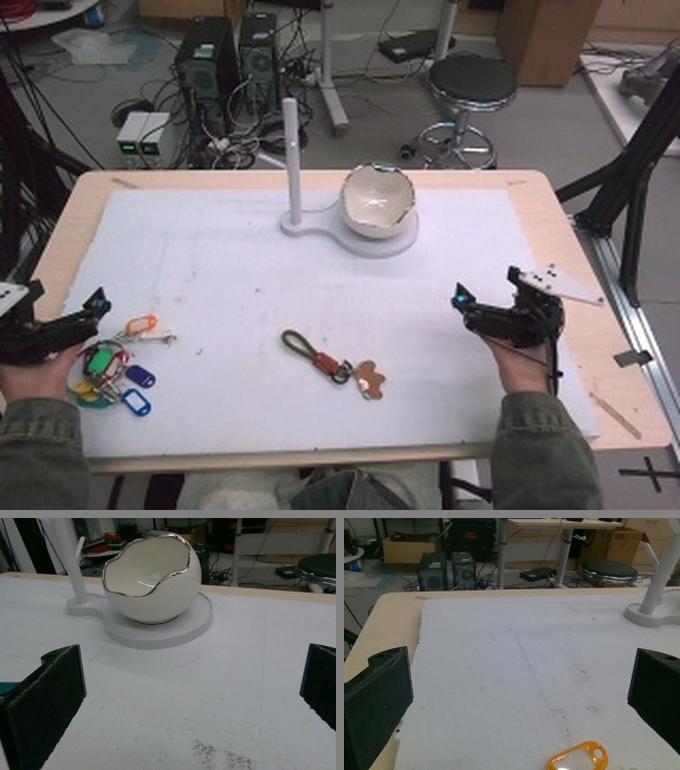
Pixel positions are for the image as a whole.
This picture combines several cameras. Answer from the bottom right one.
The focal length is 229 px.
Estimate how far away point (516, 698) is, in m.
0.230
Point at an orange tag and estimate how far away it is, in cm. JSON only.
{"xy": [579, 756], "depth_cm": 17.1}
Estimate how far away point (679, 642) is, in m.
0.333
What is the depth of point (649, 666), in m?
0.086
